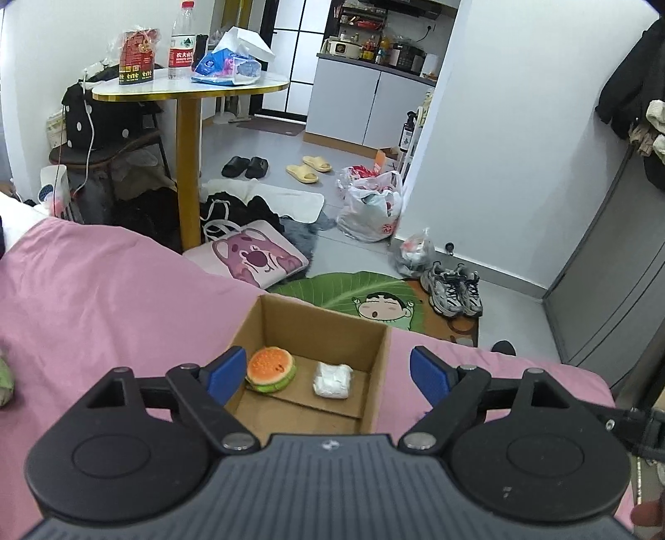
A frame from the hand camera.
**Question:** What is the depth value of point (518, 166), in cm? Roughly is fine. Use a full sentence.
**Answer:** Measured from the camera, point (518, 166) is 104 cm away.

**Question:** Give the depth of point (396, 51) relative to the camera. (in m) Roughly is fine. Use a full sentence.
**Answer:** The camera is separated from point (396, 51) by 1.91 m.

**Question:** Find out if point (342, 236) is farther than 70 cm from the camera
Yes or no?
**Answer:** yes

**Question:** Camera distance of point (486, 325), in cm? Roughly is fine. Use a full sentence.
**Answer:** From where the picture was taken, point (486, 325) is about 116 cm away.

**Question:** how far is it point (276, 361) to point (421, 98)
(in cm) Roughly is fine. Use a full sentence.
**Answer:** Measured in 3D, the distance from point (276, 361) to point (421, 98) is 224 cm.

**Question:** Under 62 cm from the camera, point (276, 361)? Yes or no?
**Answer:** yes

